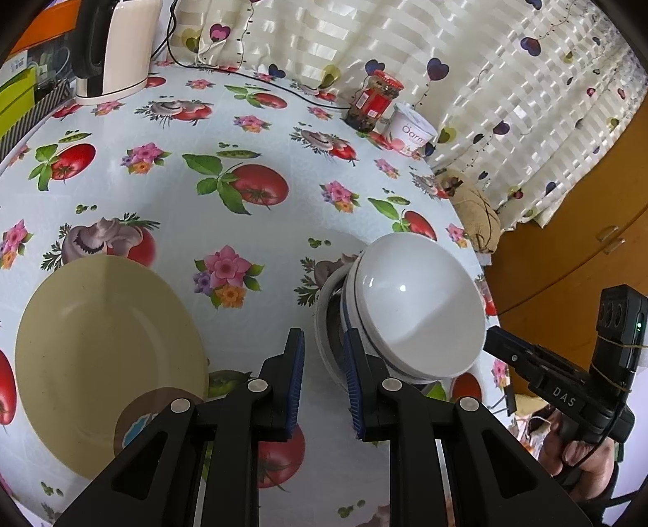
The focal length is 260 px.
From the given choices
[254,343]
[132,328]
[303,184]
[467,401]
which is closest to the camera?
[467,401]

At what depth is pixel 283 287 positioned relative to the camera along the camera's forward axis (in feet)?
0.712

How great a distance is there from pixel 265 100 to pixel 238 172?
9.28 inches

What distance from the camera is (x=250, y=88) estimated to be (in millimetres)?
401

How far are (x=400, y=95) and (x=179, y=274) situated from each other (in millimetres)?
650

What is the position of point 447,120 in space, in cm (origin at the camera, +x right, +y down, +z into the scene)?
(30.3, -35.2, 50.1)

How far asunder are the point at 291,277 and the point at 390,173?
0.990 ft

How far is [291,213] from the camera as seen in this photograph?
0.265 m

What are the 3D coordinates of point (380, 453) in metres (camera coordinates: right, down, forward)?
(0.049, 0.163, 0.171)

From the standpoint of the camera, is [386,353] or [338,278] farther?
[338,278]

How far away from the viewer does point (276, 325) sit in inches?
7.73

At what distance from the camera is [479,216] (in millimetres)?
640

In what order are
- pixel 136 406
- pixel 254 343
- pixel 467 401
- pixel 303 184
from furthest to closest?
pixel 303 184 > pixel 254 343 > pixel 136 406 > pixel 467 401

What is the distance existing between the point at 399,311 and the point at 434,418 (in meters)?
0.124

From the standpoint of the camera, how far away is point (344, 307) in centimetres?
15.6

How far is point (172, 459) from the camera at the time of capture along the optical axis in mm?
42

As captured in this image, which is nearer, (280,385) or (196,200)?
(280,385)

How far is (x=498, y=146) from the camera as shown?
2.176 feet

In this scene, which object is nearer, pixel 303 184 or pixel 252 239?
pixel 252 239

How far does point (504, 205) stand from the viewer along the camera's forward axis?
801 mm

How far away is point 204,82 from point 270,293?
0.436 meters

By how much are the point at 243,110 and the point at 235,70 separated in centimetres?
21.5

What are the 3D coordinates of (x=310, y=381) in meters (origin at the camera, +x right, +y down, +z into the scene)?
(-0.010, 0.092, 0.184)
